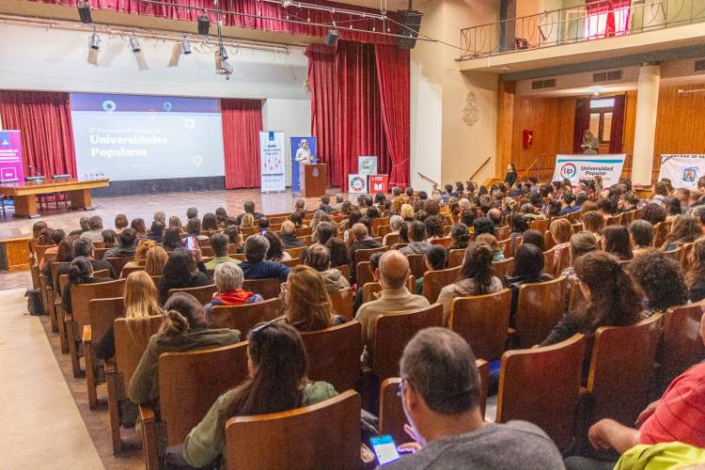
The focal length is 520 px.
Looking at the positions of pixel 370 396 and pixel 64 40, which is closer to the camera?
pixel 370 396

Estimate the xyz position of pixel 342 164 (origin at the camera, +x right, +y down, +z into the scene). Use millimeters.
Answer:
(-288, -2067, 15008)

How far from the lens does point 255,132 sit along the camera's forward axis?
16.2 m

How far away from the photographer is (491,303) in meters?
2.86

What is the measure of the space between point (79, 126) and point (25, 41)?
2.28m

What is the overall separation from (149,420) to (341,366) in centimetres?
89

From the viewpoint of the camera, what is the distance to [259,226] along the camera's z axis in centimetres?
594

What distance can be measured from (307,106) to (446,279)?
44.7ft

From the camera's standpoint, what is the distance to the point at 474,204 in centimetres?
797

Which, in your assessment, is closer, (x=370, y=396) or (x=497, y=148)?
(x=370, y=396)

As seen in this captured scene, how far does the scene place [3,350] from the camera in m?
4.50

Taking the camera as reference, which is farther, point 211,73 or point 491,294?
point 211,73

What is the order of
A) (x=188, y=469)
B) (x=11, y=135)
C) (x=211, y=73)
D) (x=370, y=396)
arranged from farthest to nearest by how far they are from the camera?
(x=211, y=73) > (x=11, y=135) > (x=370, y=396) > (x=188, y=469)

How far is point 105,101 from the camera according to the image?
1328 centimetres

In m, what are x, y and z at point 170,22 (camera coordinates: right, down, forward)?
(-4.12, -4.82, 11.66)

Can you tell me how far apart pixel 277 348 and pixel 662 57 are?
1211cm

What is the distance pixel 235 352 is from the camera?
221 cm

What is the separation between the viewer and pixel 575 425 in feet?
7.43

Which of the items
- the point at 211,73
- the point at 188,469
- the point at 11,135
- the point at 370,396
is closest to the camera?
the point at 188,469

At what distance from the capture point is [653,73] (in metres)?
11.1

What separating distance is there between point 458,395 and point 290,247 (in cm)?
413

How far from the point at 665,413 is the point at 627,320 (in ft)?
2.83

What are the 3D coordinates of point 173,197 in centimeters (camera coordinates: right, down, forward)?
(-480, -100, 1381)
